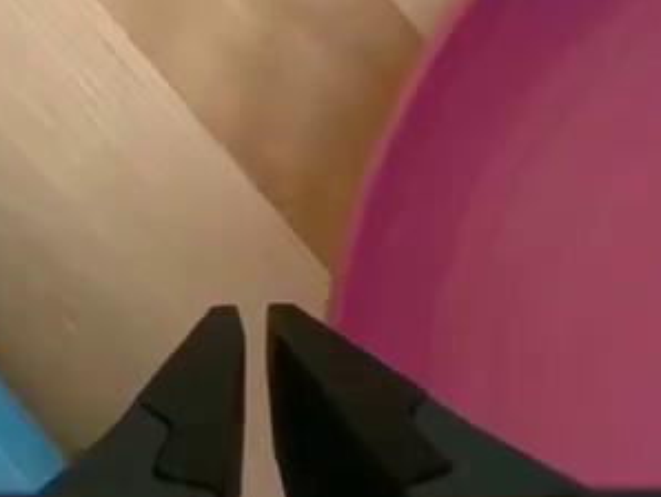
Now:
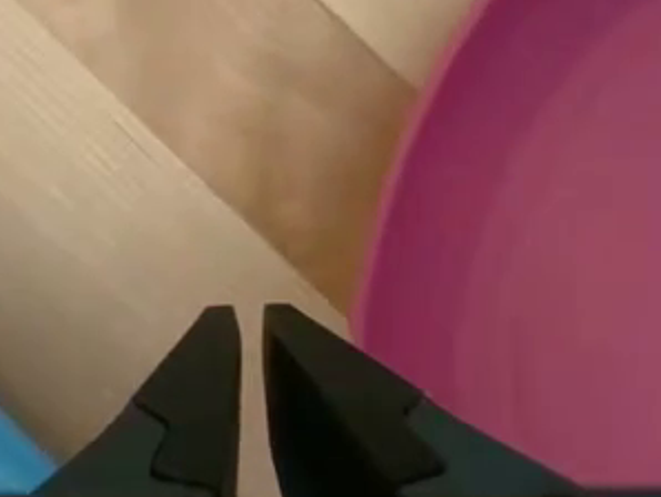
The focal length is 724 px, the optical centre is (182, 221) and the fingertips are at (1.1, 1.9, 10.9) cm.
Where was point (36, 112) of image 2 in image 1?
[24, 22]
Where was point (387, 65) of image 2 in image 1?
[394, 5]
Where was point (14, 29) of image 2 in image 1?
out of view
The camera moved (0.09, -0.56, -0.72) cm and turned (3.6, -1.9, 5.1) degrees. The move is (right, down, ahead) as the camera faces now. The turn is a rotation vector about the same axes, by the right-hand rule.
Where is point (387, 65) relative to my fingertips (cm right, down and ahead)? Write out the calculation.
Same point in image 1: (394, 5)
Lens distortion: small
Corrected for the turn = (394, 5) rotated by (-3.6, 1.9, -5.1) degrees = (398, 33)
Disparity in y = 33 - 65 = -32 px
Pixels from centre = 33 - 221 = -188 px
Depth = (focal length * move down - pixels from centre * move ahead) / disparity = (724 * (-0.56) - (-188) * (-0.72)) / (-32) = (-405.44 - 135.36) / (-32) = -540.8 / (-32) = 16.9 cm
Right of the camera = (x - centre x) * depth / focal length = (387 - 182) * 16.9 / 724 = 4.8 cm
Down from the camera = (y - centre y) * depth / focal length = (65 - 221) * 16.9 / 724 = -3.6 cm
Offset = (right, down, depth) - fingertips = (4.8, -3.6, 16.9) - (1.1, 1.9, 10.9) = (3.7, -5.5, 6.0) cm
Between the fingers? no
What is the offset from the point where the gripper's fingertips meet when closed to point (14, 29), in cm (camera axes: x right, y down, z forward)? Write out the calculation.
Same point in image 1: out of view, so can't triangulate
Estimated depth: about 17.5 cm
Right of the camera = (x - centre x) * depth / focal length = (14 - 182) * 17.5 / 724 = -4.1 cm
Down from the camera = (y - centre y) * depth / focal length = (29 - 221) * 17.5 / 724 = -4.6 cm
Offset = (right, down, depth) - fingertips = (-4.1, -4.6, 17.5) - (1.1, 1.9, 10.9) = (-5.2, -6.5, 6.6) cm
Between the fingers? no
